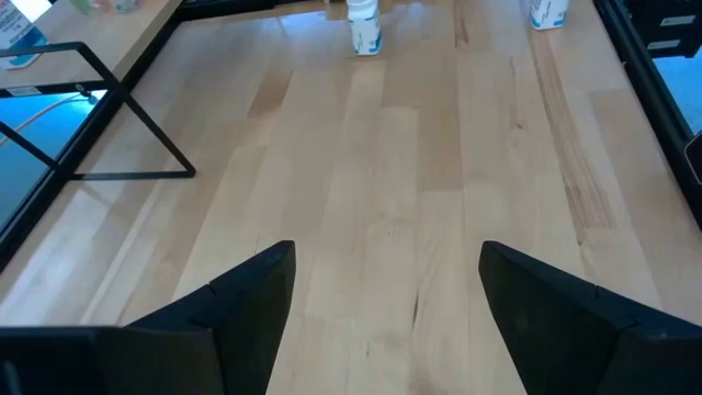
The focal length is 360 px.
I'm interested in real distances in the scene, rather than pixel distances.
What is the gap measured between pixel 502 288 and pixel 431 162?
30.6 cm

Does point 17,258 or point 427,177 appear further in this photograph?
point 17,258

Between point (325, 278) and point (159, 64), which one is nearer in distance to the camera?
point (325, 278)

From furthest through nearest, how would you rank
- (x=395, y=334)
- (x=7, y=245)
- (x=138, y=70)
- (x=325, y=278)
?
(x=138, y=70) → (x=7, y=245) → (x=325, y=278) → (x=395, y=334)

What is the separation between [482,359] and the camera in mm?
270

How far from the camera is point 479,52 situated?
0.48 m

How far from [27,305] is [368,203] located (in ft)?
1.25

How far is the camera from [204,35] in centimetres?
65.6

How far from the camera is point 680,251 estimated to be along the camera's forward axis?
11.32 inches

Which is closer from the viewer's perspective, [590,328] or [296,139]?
[590,328]

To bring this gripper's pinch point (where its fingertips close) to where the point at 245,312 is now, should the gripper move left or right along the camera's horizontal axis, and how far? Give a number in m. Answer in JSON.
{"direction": "left", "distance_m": 0.033}

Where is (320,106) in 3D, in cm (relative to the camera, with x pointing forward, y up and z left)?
(47.6, 12.5, 4.5)

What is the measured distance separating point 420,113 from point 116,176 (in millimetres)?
409

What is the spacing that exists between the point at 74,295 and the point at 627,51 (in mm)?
692

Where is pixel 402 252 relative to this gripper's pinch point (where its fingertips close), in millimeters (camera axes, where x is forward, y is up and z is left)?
(223, -30, -35)

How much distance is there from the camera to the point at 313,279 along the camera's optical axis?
33.5 centimetres

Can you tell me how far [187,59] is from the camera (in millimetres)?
617

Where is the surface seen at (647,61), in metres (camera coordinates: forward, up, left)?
(0.405, 0.160, -0.339)

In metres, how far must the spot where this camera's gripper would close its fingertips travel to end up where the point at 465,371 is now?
0.21

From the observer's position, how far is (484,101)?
1.395 feet

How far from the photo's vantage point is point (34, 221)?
448mm

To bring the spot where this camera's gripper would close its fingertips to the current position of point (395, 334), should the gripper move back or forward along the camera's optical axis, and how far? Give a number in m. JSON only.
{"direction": "forward", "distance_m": 0.183}

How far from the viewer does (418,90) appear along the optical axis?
0.46m

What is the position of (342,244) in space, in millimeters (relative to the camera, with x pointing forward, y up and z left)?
(349, -43, 11)

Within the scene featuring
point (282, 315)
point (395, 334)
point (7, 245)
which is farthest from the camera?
point (7, 245)

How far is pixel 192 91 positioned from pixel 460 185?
439 mm

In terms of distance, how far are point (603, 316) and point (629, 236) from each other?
0.31 metres
